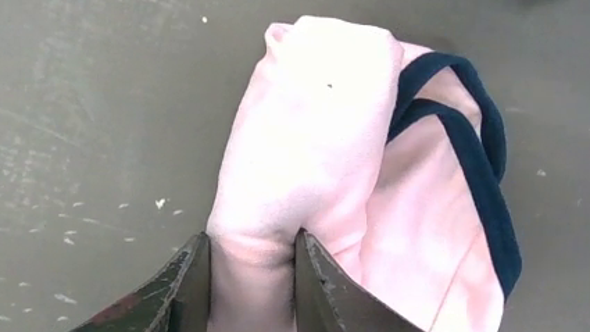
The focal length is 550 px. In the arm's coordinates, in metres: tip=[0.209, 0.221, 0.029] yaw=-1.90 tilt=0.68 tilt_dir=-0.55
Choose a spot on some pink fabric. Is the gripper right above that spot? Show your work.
Pink fabric: at (311, 163)
Where the gripper would land: (252, 247)
Offset right in the picture ≈ 0.012 m
Offset up in the picture ≈ 0.025 m
Picture right, in the arm's axes = (cos(yaw), sin(yaw)) = (cos(-1.90), sin(-1.90)) = (-0.323, -0.946)
Picture up, in the arm's axes = (-sin(yaw), cos(yaw)) = (0.946, -0.323)
Move = offset right × picture right + offset up × picture up = 0.012 × (-0.323, -0.946) + 0.025 × (0.946, -0.323) = (0.020, -0.019) m
Goal = tip + move = (0.209, 0.221) + (0.020, -0.019) = (0.229, 0.202) m
Length of the move = √(0.020² + (-0.019)²) = 0.028 m
Lined up (within 0.02 m)? 0.028 ≥ 0.02, so no
